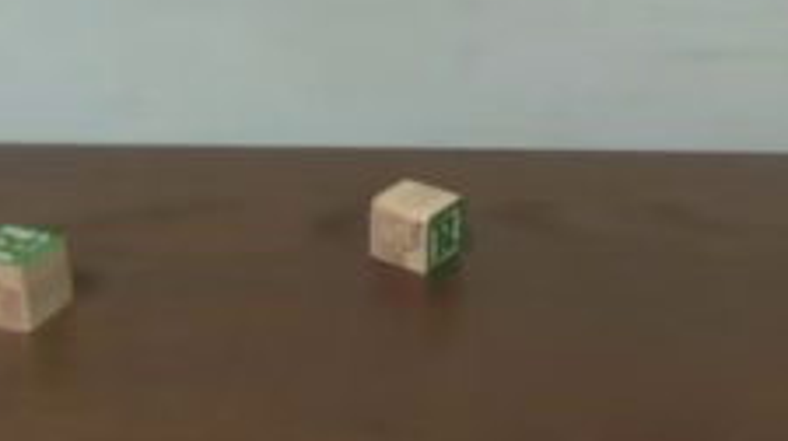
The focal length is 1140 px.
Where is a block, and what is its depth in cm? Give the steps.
Location: (15, 267)
Endpoints: (15, 225), (15, 330)
Size in pixels = 330 - 225 = 105 px
Real size ~ 4.1 cm
Distance from the camera = focal length * real size / size in pixels = 1140 * 4.1 / 105 = 44.5 cm
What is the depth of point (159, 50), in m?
0.624
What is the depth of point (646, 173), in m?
0.620
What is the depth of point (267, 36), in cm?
62.6
